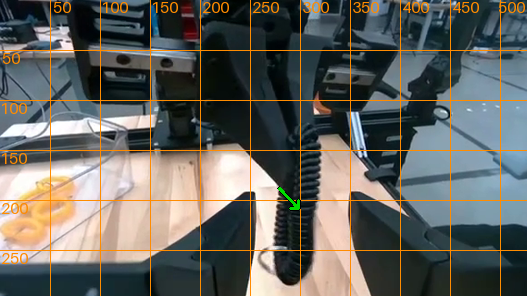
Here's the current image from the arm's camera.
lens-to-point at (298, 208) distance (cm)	12
